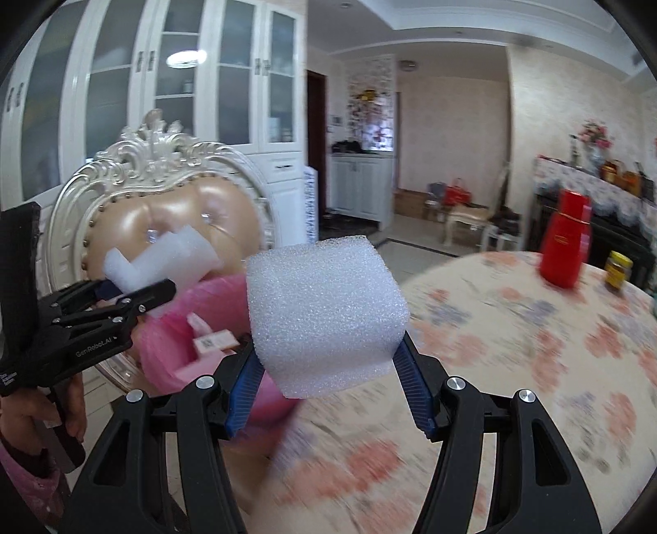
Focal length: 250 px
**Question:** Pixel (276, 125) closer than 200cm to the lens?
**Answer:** Yes.

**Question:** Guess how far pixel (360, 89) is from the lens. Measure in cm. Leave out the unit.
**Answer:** 282.6

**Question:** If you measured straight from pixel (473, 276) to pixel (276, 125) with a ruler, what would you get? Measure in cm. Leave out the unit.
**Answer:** 157.1

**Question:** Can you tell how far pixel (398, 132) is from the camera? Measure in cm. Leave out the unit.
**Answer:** 369.5

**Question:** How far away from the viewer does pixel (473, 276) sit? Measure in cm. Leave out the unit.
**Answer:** 48.8

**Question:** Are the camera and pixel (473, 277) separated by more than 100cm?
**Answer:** No.

